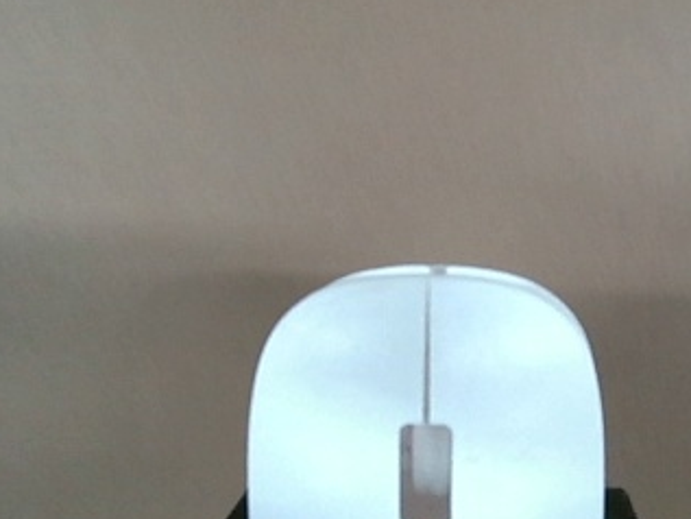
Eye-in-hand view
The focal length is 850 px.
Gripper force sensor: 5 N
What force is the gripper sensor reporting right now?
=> The gripper force sensor is reporting 5 N.
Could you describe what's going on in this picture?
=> A white computer mouse with a grey scroll wheel sits at the bottom of the view, partly cut off by the edge. Behind it is a plain brownish surface with soft shadows, and small dark shapes show on either side of the mouse near the bottom.
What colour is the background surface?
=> Greyish brown.
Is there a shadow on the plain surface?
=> Yes, there is.
Work out which of the spot at (35, 278) and the white mouse @ (432, 441) is closer to the camera.
=> The white mouse @ (432, 441) is in front.
